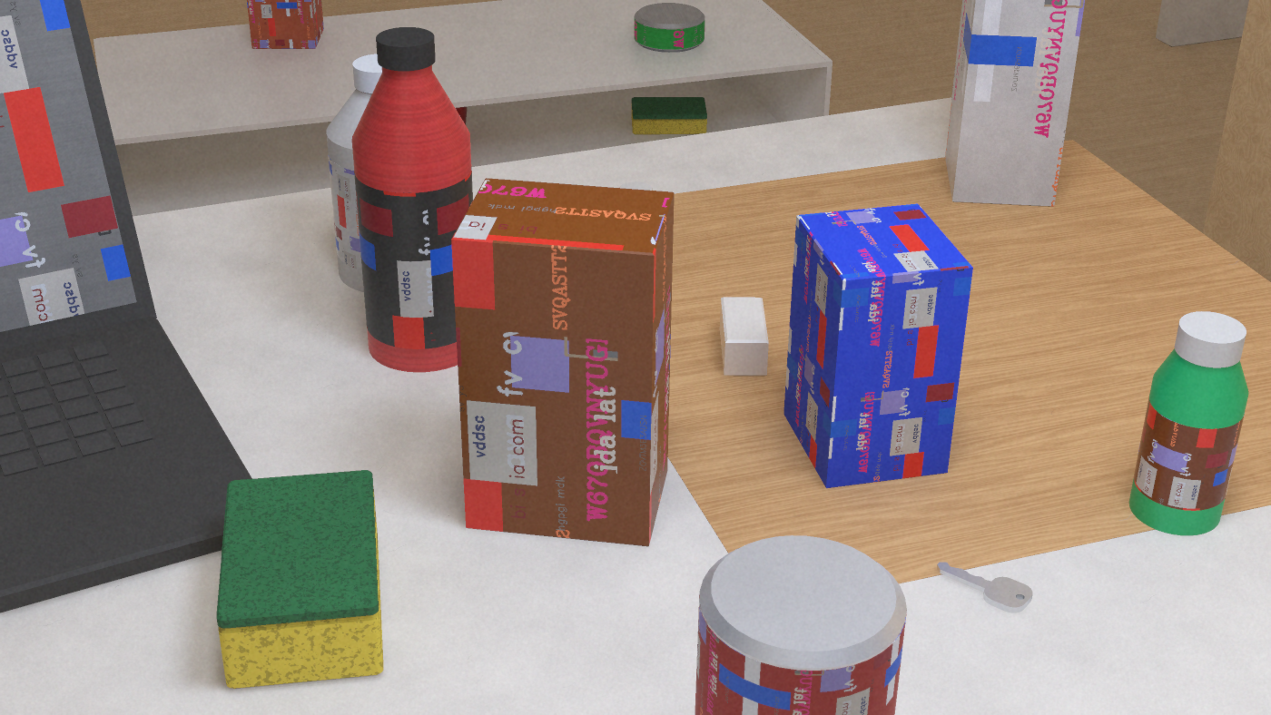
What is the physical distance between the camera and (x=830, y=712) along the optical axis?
1.934ft

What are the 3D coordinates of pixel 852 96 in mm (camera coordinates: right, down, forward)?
(466, -561, 3664)

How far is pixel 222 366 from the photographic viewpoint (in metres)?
0.951

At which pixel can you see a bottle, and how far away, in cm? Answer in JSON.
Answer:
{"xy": [1192, 427], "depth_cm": 79.3}

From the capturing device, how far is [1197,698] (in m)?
0.724

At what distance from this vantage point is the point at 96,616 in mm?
763

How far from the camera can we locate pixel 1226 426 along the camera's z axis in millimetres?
793

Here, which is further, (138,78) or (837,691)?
(138,78)

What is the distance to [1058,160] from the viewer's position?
112.1 cm

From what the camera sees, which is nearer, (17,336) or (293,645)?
(293,645)

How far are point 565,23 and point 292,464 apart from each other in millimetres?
1332

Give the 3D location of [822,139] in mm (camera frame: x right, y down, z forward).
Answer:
(136, -158, 1235)

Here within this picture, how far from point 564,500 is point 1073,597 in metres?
0.239

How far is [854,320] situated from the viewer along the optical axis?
806mm

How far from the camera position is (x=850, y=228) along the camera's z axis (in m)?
0.839

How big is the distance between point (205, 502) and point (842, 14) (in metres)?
3.496

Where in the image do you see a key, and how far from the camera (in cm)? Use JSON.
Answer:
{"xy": [993, 590], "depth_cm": 78.0}

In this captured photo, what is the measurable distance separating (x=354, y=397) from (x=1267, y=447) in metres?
0.484

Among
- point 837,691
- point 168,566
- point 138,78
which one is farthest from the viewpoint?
point 138,78
